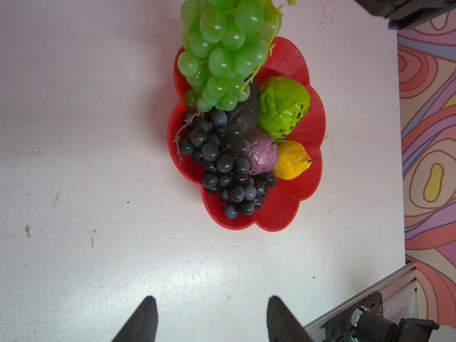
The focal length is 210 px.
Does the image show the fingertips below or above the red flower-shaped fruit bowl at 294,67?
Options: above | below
below
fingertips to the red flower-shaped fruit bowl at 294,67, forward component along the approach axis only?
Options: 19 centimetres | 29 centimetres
29 centimetres
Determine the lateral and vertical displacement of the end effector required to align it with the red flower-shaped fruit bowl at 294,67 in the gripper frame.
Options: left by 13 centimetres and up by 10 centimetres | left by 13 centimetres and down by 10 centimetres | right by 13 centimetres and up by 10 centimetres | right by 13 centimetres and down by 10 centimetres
right by 13 centimetres and up by 10 centimetres
